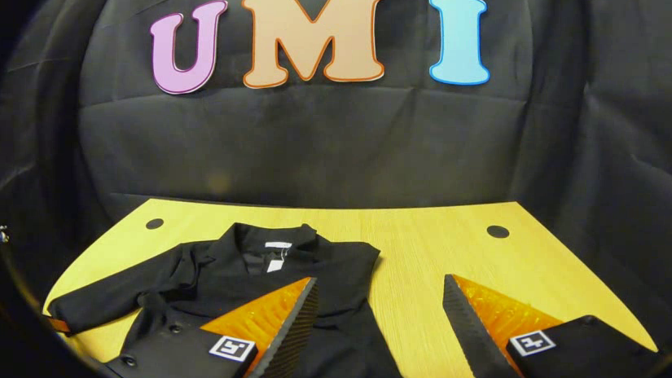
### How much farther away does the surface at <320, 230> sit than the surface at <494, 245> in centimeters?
10.4

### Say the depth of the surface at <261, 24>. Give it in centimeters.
50.8

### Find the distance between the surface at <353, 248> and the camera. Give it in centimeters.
45.2

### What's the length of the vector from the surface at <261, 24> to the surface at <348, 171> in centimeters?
47.0

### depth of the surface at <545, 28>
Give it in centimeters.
44.4

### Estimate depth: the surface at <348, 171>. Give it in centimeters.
65.3

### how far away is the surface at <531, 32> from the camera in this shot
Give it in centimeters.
45.8

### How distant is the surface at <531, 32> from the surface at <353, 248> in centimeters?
76.6

